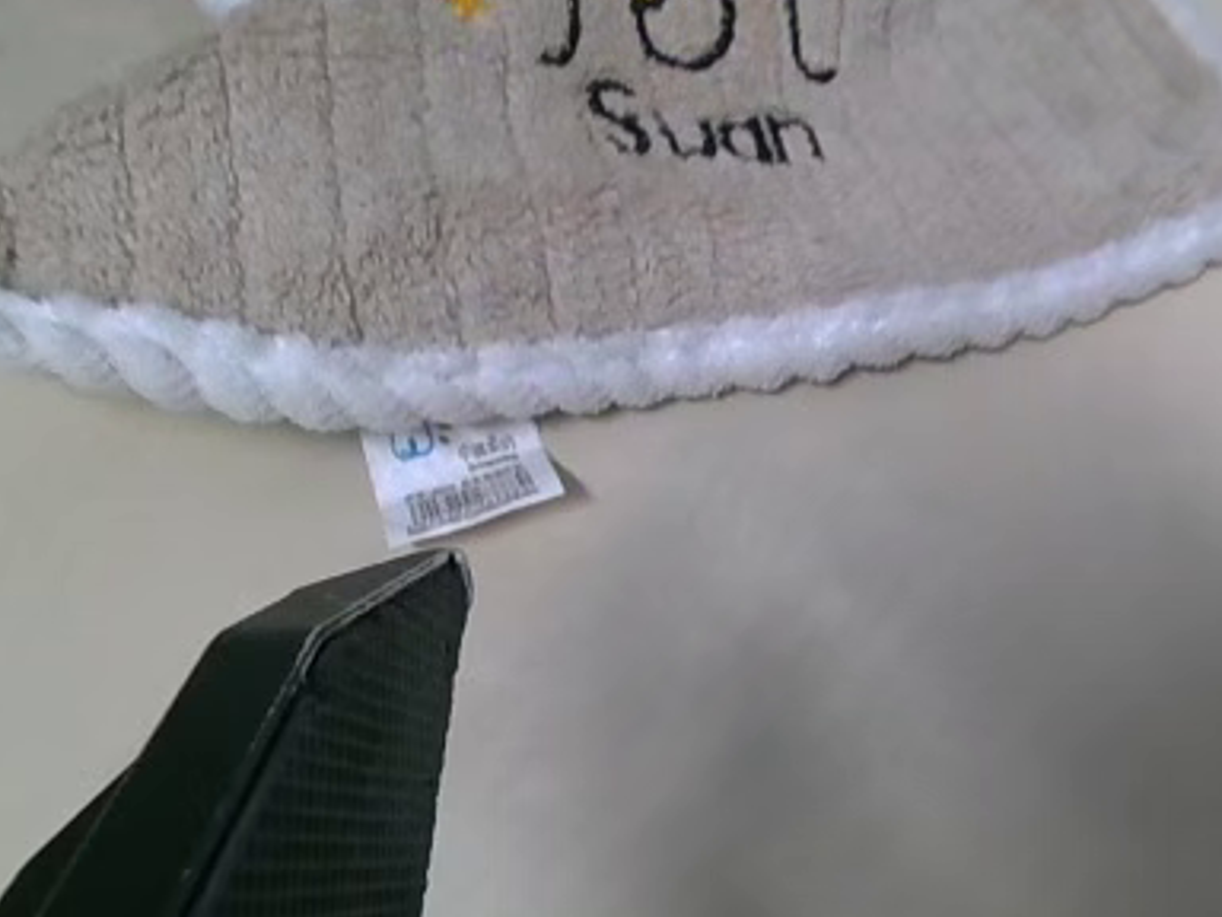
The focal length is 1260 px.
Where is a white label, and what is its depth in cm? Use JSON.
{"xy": [440, 479], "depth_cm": 16.8}
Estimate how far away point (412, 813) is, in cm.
8.7
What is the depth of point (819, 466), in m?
0.177
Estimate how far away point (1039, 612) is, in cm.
16.6
